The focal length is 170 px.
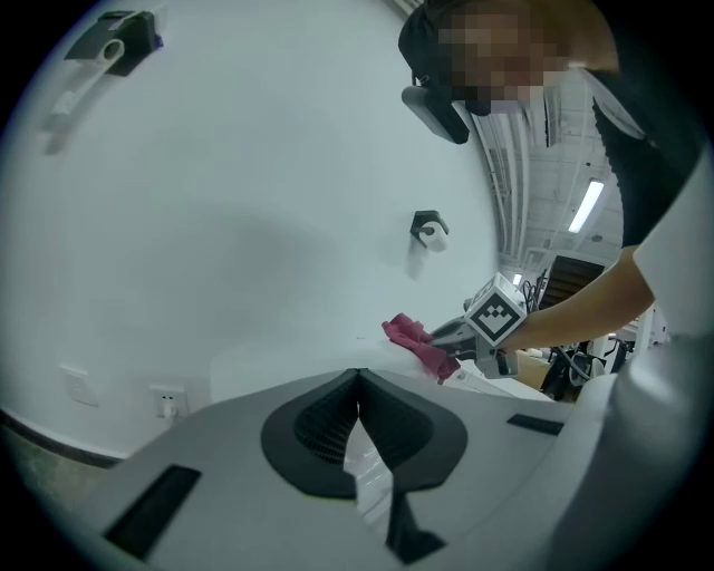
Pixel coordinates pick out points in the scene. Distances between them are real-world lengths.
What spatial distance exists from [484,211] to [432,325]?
159.7 cm

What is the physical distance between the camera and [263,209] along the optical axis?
30.4 cm

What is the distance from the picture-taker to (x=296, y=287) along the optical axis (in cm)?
38.7

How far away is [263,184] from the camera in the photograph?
29.1 centimetres

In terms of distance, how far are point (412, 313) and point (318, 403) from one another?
777mm

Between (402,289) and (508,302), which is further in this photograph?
(402,289)

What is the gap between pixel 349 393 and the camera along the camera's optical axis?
95 millimetres

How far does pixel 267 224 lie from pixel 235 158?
0.151 m

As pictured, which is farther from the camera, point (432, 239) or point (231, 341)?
point (432, 239)

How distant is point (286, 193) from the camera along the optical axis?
1.068 ft

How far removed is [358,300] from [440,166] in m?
0.842

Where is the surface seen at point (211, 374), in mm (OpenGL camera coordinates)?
(-317, -196, -282)

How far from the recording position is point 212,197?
0.236 m

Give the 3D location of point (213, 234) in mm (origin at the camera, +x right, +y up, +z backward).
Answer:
(-262, 96, -254)

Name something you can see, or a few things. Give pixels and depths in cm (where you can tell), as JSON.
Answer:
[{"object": "wall socket", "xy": [167, 400]}, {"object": "toilet roll holder", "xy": [430, 232], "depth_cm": 59.5}, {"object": "white tank", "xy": [279, 363], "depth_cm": 38.6}]

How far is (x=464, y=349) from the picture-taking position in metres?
0.241

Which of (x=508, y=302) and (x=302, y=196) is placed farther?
(x=302, y=196)

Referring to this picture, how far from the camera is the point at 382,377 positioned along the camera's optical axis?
0.095 m
